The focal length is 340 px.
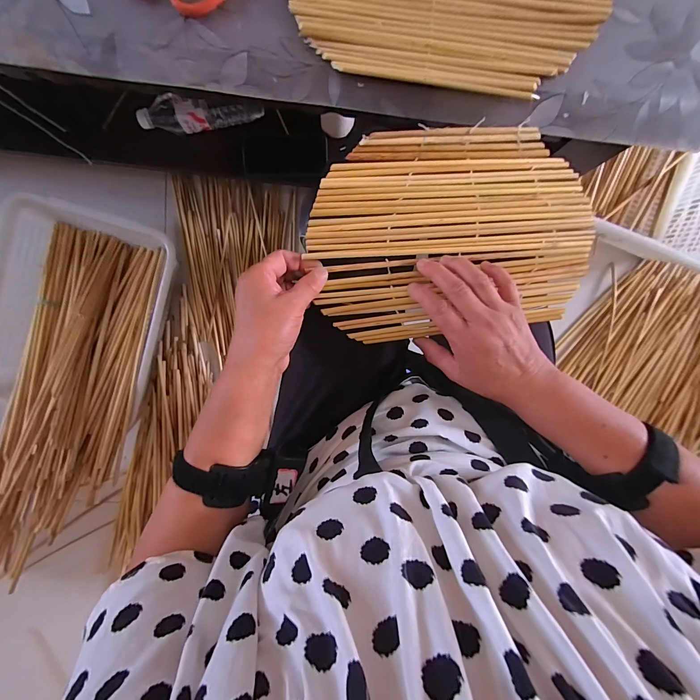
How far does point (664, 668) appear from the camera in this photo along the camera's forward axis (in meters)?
0.141

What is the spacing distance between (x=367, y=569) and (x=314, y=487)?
0.496 ft

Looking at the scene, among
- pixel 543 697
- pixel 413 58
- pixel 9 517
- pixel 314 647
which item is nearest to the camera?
pixel 543 697

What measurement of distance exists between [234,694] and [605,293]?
3.215 ft

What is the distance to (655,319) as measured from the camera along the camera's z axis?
0.807 metres

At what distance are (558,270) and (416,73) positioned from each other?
231 millimetres

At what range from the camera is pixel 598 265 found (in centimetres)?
81.1

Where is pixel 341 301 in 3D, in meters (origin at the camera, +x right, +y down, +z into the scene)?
(-0.009, -0.048, 0.342)

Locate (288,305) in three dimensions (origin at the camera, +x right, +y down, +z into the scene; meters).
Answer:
(-0.053, -0.038, 0.290)

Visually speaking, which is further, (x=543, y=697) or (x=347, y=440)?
(x=347, y=440)

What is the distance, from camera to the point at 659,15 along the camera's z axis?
317mm

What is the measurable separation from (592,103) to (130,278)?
31.94 inches

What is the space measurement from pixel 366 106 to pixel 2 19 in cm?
32.9

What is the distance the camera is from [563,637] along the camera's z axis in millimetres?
146

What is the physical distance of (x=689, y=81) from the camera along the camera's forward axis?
12.69 inches

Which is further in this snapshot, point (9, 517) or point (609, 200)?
point (609, 200)

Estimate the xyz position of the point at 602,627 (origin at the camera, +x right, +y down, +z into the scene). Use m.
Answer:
(0.115, 0.127, 0.155)

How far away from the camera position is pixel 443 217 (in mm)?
327

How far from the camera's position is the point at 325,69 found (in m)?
0.310

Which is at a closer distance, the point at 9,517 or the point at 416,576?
the point at 416,576

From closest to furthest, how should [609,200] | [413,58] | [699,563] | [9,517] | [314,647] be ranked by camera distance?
[314,647]
[699,563]
[413,58]
[9,517]
[609,200]

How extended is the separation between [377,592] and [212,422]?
178 millimetres

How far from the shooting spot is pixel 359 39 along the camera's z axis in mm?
305
